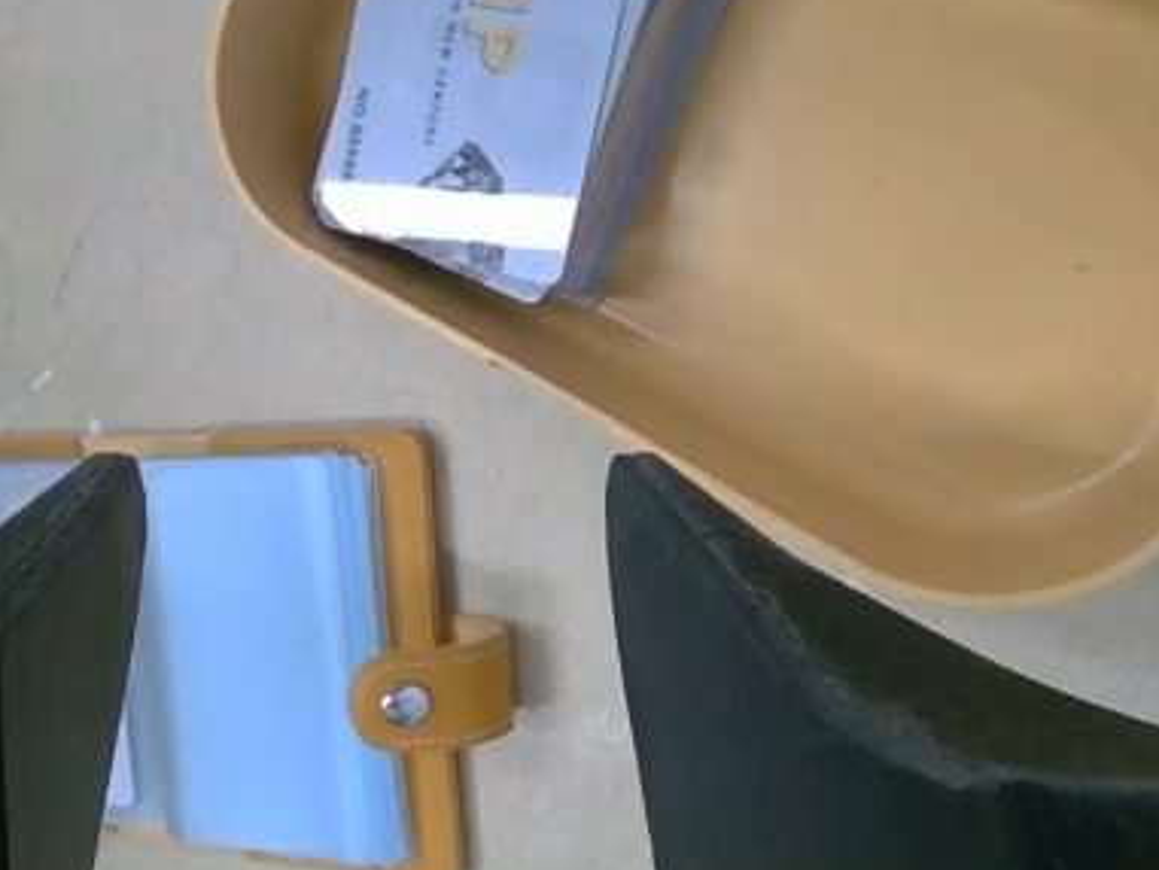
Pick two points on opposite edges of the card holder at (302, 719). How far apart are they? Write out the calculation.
Physical size: about 9.9 cm
Edge pixels: (214, 430), (214, 844)
Size in the image = 844 - 430 = 414 px
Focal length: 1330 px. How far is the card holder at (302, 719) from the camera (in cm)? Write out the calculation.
Depth = focal length * physical size / size in the image = 1330 * 9.9 / 414 = 31.8 cm
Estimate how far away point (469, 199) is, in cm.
24.9
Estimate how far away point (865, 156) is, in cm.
24.0
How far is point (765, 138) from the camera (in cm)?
24.9
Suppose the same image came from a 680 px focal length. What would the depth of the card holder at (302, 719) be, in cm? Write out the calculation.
Depth = focal length * physical size / size in the image = 680 * 9.9 / 414 = 16.3 cm
